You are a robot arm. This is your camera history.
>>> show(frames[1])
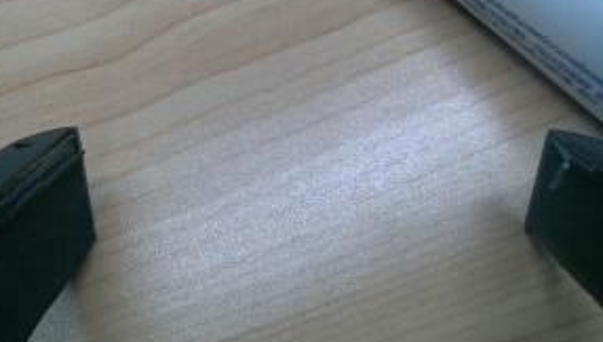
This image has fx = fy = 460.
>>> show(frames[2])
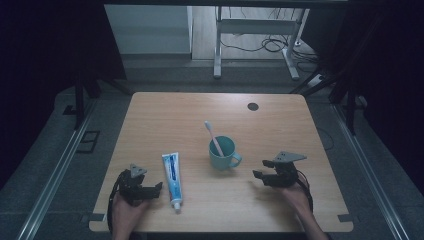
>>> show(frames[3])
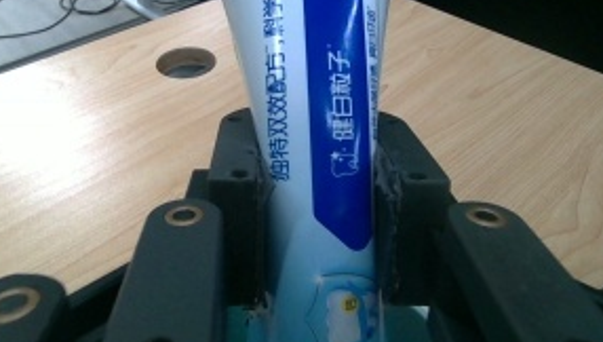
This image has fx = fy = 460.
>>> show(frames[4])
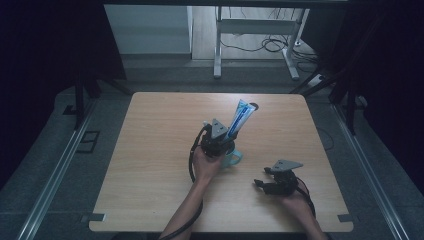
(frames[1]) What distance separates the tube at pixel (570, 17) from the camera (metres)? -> Estimated at 0.098m.
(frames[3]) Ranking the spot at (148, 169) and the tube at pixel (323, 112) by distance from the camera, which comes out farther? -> Probably the spot at (148, 169).
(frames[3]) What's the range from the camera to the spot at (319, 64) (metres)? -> Around 0.085m.
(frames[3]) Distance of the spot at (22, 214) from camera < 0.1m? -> nope
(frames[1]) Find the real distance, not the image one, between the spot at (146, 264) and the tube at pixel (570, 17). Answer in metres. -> Best guess: 0.104m.
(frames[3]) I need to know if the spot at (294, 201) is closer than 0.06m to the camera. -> nope
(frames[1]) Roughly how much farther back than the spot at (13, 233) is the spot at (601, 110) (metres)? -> 0.039m more distance.
